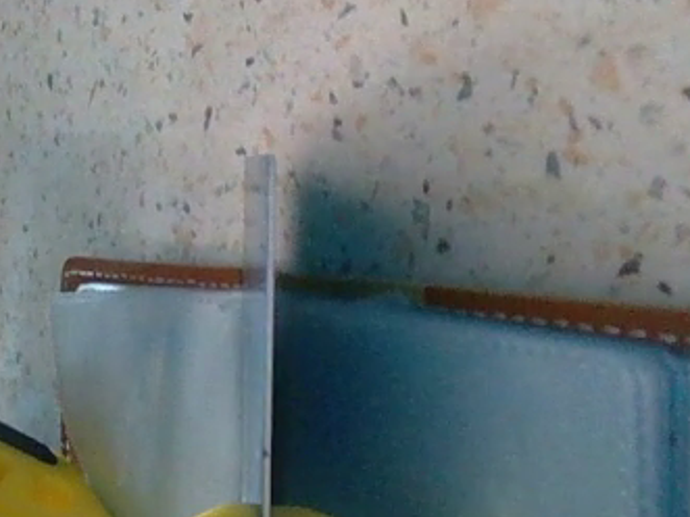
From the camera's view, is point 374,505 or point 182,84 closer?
point 374,505

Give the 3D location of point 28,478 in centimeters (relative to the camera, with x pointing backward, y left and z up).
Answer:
(-15.5, 6.2, -4.3)

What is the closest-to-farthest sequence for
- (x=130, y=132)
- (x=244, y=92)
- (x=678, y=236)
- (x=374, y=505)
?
(x=678, y=236)
(x=374, y=505)
(x=244, y=92)
(x=130, y=132)

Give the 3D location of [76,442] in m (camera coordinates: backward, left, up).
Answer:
(-0.165, 0.056, -0.038)

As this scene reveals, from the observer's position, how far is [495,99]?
10.7 centimetres

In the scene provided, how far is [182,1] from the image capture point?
15.9 centimetres

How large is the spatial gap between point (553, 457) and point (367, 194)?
0.154 feet

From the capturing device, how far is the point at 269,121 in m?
0.139

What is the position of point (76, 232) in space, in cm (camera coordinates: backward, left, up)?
(-19.0, 6.4, 0.6)

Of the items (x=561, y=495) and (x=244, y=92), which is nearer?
(x=561, y=495)

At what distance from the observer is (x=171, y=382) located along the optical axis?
0.145 m

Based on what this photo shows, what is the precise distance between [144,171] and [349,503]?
8.5 cm

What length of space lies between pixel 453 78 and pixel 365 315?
0.035 metres

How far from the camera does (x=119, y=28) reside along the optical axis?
6.94 inches

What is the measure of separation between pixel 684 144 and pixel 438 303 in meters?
0.037

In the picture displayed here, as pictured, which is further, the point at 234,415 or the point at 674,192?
the point at 234,415

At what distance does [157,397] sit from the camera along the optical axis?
148 mm

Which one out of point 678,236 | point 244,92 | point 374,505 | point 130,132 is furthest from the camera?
point 130,132

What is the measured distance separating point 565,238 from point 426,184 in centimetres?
2.3

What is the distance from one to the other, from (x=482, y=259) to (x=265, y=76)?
55mm

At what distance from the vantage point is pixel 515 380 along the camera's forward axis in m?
0.097

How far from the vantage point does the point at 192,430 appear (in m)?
0.140

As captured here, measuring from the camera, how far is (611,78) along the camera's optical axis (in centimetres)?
9.6
